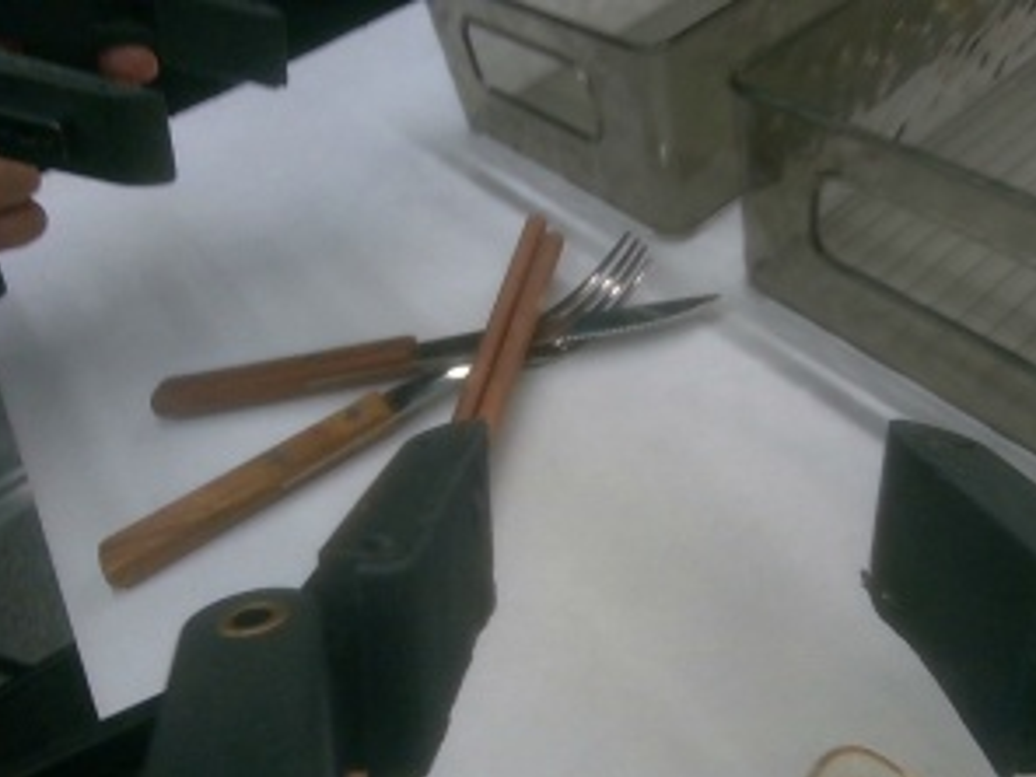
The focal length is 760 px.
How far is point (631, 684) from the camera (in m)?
0.192
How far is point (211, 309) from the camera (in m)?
0.312
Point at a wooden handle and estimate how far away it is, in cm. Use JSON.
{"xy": [222, 390], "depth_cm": 27.0}
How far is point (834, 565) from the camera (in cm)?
20.3
